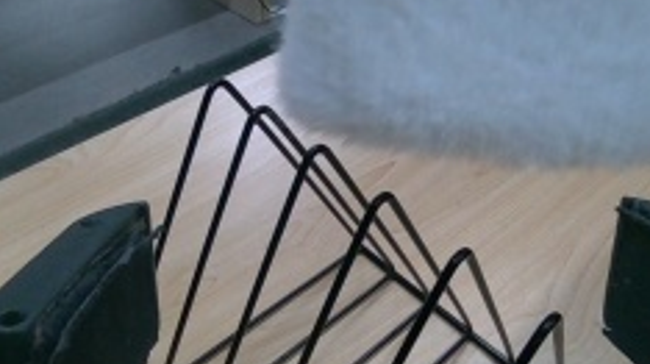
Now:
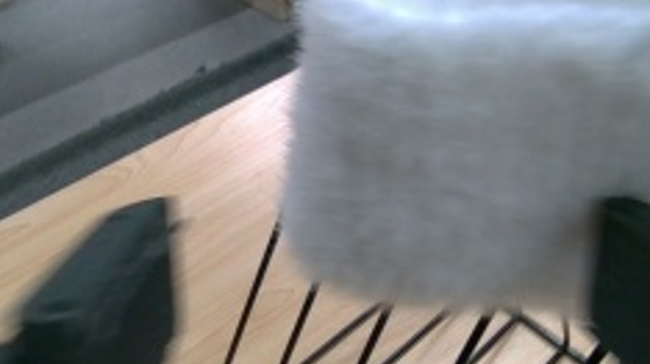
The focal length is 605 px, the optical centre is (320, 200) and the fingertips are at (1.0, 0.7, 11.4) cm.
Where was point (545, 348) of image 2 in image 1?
[453, 334]
